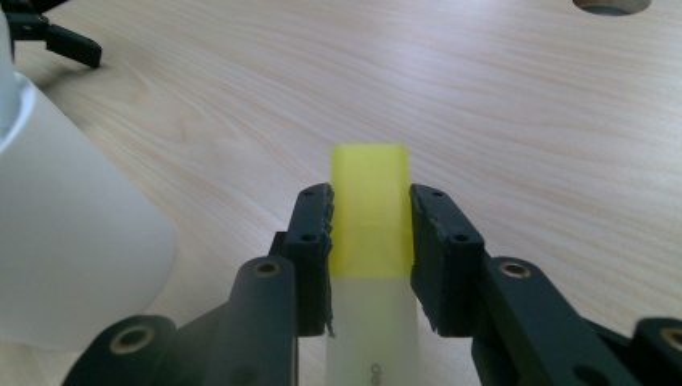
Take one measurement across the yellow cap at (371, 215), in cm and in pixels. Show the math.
True span ≈ 3.8 cm
Endpoints: (371, 145), (371, 275)
Apparent span = 275 - 145 = 130 px
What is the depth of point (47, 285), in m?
0.13
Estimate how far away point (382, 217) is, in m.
0.10
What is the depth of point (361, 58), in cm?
26.7
